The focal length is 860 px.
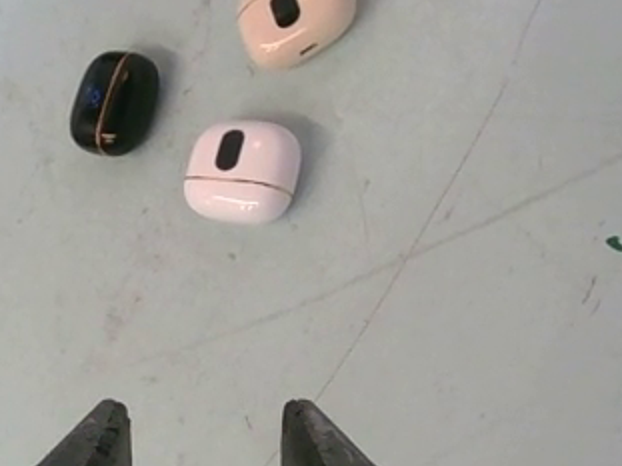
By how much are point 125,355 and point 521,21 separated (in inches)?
8.83

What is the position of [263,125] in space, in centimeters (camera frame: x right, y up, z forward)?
(-2.2, 4.5, 37.2)

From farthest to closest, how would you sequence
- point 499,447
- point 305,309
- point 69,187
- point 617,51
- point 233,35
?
point 69,187, point 233,35, point 305,309, point 617,51, point 499,447

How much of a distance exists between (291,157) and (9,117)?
0.212 m

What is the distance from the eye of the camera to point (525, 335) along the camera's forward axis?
0.316m

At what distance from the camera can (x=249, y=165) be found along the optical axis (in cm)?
36.6

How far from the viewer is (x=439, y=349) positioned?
330mm

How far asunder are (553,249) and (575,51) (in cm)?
7.5

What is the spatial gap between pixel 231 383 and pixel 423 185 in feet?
0.380

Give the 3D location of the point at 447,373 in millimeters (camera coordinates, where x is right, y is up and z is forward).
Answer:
(49, -53, 325)

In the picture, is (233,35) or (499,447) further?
(233,35)

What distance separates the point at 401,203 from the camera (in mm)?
354

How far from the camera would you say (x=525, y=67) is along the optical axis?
1.132 ft

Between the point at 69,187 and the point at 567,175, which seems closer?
the point at 567,175

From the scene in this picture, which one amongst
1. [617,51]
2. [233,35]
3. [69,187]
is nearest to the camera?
[617,51]

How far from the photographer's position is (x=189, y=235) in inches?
15.90

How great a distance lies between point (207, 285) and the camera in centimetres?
39.1

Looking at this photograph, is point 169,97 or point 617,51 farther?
point 169,97

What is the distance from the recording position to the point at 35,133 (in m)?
0.479

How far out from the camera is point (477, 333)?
12.76 inches

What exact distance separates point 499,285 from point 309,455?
21.9cm

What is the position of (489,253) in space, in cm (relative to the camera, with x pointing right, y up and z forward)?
(6.5, -0.8, 33.1)

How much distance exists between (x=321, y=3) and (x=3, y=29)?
0.791 feet
